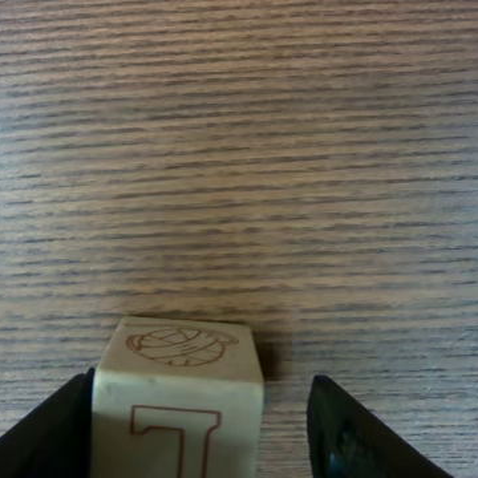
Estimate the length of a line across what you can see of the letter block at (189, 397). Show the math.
Actual span ≈ 3.1 cm
Edge pixels: (93, 397), (262, 397)
Apparent span = 262 - 93 = 169 px
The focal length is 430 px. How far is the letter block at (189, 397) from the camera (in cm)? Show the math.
Distance from the camera = focal length · actual span / apparent span = 430 · 3.1 / 169 = 7.9 cm
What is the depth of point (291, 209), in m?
0.100
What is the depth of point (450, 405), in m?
0.108
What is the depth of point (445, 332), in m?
0.104
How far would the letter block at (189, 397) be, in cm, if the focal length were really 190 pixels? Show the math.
Distance from the camera = focal length · actual span / apparent span = 190 · 3.1 / 169 = 3.5 cm
